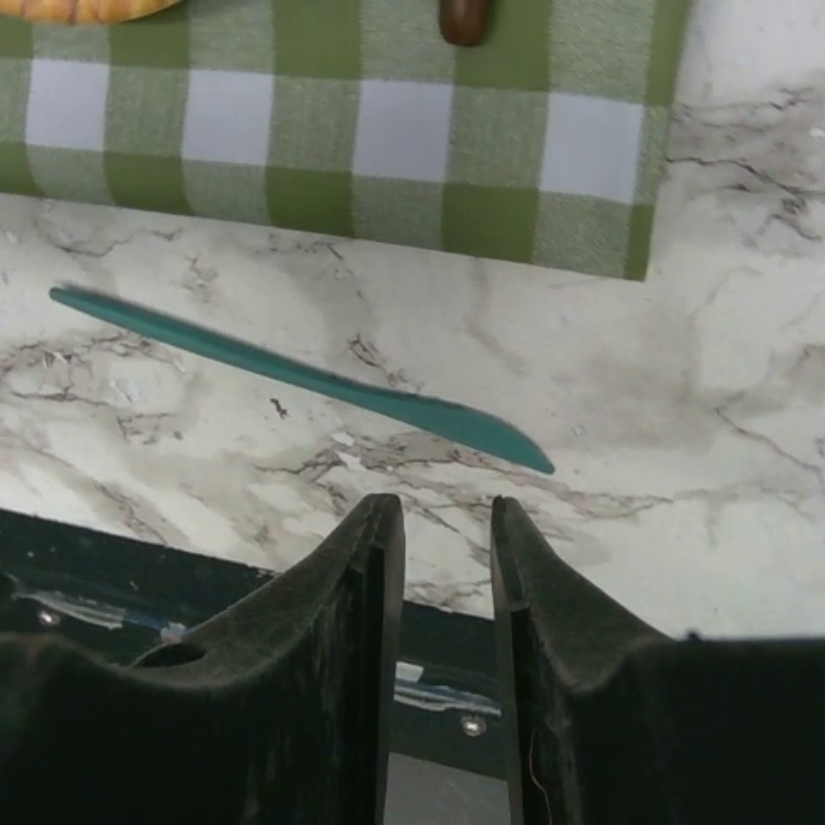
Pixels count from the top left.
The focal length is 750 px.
The estimated depth of the cloth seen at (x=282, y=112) from the camera is 0.200 meters.
Compared with the jaws, the cloth is off to the left.
